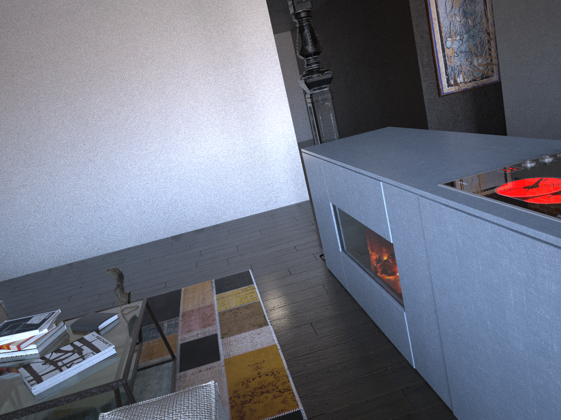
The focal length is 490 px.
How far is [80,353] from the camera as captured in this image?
186 cm

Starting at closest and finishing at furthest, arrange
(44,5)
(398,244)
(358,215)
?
(398,244)
(358,215)
(44,5)

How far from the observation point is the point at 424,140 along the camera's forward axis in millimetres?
2353

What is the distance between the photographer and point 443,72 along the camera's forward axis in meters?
5.33

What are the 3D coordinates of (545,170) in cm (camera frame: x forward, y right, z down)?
(137, 75, -12)

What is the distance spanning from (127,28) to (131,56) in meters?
0.26

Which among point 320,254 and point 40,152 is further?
point 40,152

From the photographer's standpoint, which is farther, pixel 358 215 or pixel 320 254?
pixel 320 254

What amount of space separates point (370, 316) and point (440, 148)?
0.95 metres

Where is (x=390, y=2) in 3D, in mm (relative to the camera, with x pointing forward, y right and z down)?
(5595, 1265, -2431)

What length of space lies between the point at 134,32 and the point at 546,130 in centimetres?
393

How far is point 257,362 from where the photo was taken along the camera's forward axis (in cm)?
234

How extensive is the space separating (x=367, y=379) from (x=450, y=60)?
14.1ft

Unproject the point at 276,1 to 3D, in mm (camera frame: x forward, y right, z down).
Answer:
(6783, -57, -2962)

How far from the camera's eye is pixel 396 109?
622 cm

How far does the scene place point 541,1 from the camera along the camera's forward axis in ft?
12.8

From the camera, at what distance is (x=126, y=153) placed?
4.98 meters

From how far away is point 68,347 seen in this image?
194cm

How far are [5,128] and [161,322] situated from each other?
298cm

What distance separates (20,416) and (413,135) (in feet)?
7.00

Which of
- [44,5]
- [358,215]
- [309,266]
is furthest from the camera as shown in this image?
[44,5]

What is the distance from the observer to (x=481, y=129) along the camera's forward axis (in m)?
5.60
